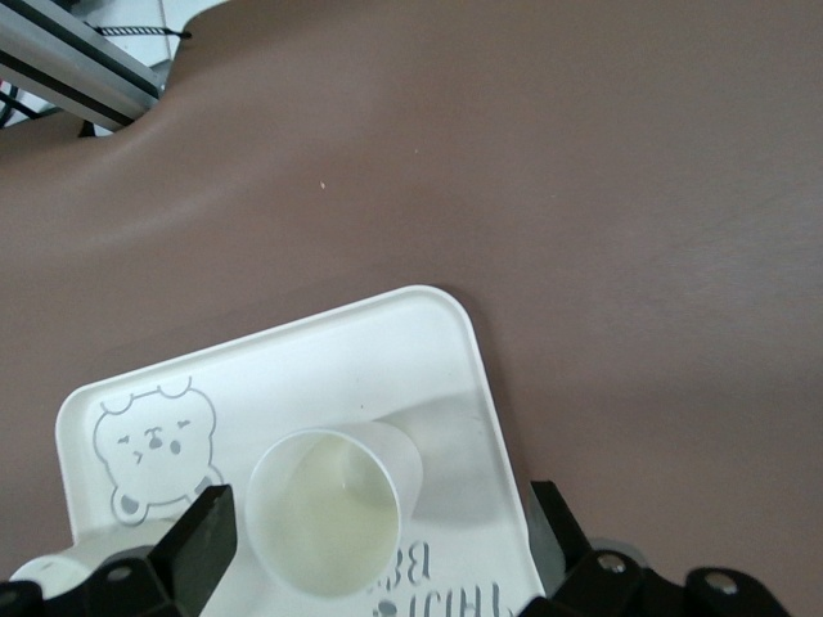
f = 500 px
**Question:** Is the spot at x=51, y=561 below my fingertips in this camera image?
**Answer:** yes

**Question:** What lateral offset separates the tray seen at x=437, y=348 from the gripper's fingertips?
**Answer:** right: 2.6 cm

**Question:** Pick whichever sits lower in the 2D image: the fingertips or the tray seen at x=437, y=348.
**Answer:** the fingertips

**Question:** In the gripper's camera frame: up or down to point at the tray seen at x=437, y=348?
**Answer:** up

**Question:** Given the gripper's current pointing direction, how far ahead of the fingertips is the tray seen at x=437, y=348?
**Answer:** 13.8 cm

